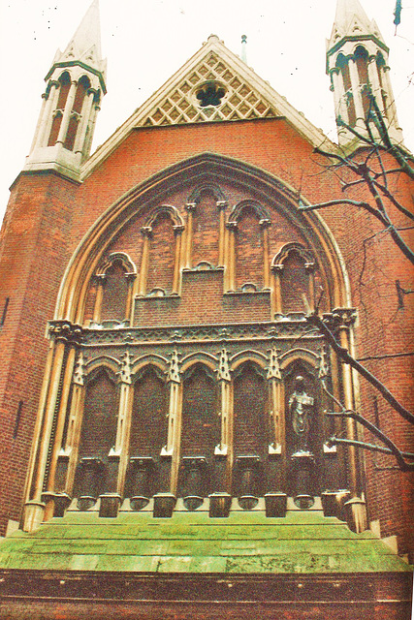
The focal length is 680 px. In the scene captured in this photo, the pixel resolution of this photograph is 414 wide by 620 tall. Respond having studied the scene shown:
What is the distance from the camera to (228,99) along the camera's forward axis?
43.8ft

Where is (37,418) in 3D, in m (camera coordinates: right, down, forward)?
(-2.42, 1.56, 9.73)

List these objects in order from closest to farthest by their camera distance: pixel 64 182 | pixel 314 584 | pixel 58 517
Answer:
pixel 314 584, pixel 58 517, pixel 64 182

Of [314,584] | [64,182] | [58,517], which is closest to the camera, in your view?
[314,584]

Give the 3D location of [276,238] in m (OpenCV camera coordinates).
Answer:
(1.16, -1.18, 11.32)

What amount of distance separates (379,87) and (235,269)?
14.4 ft

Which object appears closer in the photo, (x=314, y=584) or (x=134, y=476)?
(x=314, y=584)

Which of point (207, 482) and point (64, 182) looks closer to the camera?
point (207, 482)

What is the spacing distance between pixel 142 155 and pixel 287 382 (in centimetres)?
538

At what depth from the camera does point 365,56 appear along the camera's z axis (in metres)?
12.8

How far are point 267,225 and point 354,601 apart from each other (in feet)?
20.2

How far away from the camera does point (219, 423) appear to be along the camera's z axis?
9.54 meters

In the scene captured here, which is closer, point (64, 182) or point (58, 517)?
point (58, 517)

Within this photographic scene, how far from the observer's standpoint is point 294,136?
12367 mm

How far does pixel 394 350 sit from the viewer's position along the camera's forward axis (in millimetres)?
9047

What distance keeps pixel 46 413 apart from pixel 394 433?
481 cm

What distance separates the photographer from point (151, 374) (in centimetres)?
1026

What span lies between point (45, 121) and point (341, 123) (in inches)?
308

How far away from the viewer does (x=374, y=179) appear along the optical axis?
670cm

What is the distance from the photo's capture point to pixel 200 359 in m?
10.1

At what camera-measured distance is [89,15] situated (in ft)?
48.3

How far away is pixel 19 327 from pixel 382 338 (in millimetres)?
5276

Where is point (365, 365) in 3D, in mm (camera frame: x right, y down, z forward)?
(2151, 759, 9281)
